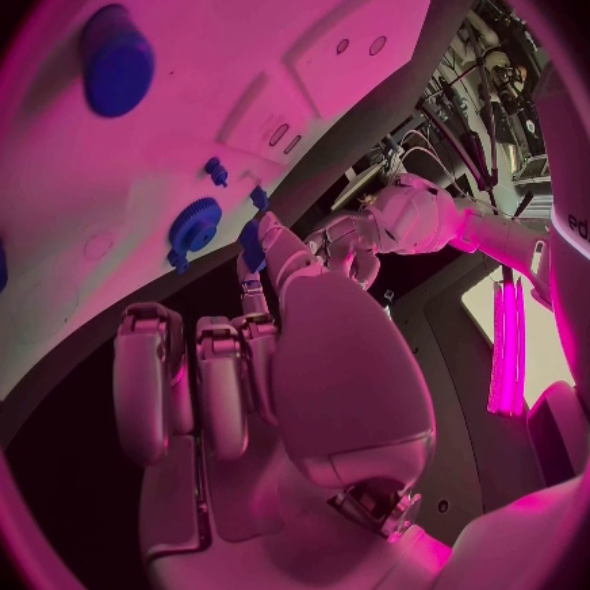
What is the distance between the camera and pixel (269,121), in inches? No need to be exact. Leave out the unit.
5
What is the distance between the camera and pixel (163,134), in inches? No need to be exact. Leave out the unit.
3
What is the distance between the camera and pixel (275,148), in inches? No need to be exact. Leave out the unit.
6
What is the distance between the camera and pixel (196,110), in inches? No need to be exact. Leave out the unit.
3
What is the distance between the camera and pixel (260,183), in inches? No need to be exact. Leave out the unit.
9
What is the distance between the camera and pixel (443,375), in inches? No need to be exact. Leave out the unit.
55
